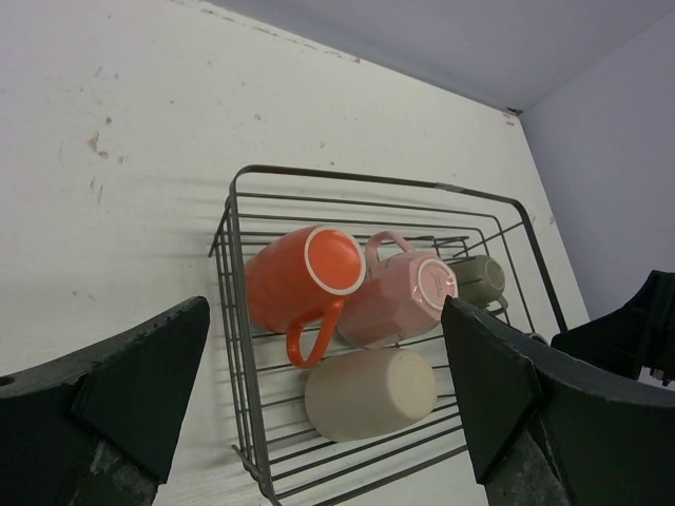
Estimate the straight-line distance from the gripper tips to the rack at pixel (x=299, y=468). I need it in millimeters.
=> 285 mm.
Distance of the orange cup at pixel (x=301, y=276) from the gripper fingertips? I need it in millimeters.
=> 163 mm.
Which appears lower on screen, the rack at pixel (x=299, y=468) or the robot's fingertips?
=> The rack at pixel (x=299, y=468).
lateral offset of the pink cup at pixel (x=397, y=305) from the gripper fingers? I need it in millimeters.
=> Right by 55 mm.
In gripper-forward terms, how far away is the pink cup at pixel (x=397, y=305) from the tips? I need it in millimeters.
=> 124 mm.
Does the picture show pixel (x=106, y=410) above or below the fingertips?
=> Below.
